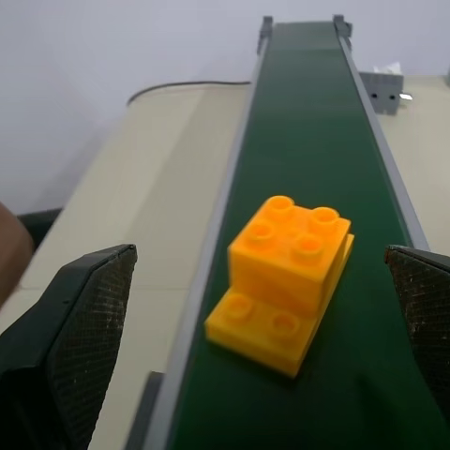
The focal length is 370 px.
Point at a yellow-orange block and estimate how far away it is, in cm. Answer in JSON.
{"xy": [287, 280], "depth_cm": 11.0}
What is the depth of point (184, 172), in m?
0.359
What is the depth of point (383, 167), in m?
0.191
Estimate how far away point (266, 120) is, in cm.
24.6
